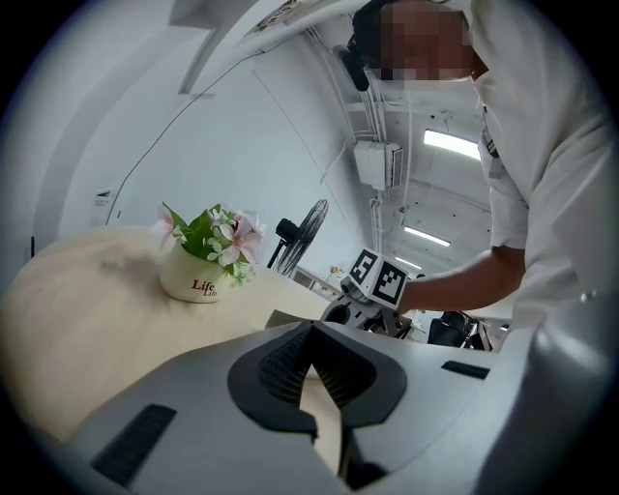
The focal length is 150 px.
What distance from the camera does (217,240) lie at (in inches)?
7.03

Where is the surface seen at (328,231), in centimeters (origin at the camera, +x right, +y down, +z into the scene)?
(37.4, -37.0, 308.6)

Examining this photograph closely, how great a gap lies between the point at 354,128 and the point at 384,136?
22.38 inches

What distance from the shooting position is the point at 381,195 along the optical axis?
316.1 centimetres

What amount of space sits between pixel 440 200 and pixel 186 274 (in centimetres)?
466.2

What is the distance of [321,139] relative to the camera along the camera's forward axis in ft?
6.050

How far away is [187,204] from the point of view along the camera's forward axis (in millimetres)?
972

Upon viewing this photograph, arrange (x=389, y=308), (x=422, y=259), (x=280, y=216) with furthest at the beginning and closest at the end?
(x=422, y=259), (x=280, y=216), (x=389, y=308)

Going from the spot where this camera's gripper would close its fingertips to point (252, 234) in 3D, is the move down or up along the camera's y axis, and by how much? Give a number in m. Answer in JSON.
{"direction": "up", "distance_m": 0.076}

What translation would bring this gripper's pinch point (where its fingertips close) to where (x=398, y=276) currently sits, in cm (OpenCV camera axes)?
(12.0, -1.2, 8.1)

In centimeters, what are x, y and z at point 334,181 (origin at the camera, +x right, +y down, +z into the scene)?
(42.7, -124.3, 251.5)

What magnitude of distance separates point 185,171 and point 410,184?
406.7cm

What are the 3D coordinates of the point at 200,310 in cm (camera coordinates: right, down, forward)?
(-18.9, 10.7, 20.4)

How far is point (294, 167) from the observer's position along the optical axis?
1.715 metres

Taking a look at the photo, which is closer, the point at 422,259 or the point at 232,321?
the point at 232,321

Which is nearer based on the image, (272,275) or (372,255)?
(372,255)

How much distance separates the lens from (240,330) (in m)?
0.226

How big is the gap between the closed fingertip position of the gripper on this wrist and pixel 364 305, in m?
0.124

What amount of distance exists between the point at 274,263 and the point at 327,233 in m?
1.926

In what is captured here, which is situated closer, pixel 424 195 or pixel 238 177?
pixel 238 177

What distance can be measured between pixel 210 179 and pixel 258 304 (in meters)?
1.243

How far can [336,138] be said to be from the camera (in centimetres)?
207.1

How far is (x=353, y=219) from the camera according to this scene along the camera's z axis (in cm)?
399.2

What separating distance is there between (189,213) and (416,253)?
339.78 inches

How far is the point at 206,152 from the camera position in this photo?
2.997 feet

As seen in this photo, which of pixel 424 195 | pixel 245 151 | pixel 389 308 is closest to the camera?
pixel 389 308

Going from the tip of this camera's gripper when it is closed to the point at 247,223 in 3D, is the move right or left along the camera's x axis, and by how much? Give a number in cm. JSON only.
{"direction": "left", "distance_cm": 10.5}
